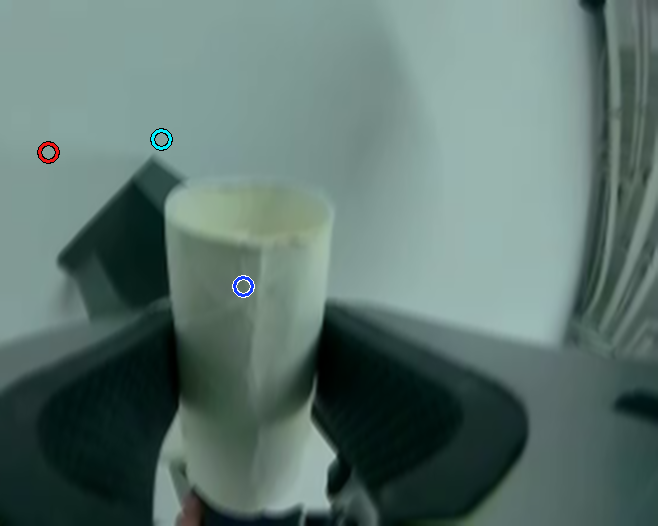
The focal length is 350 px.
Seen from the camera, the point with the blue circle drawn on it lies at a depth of 8 cm.
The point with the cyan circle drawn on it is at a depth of 21 cm.
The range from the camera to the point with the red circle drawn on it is 16 cm.
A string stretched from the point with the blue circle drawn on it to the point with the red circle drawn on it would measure 18 cm.
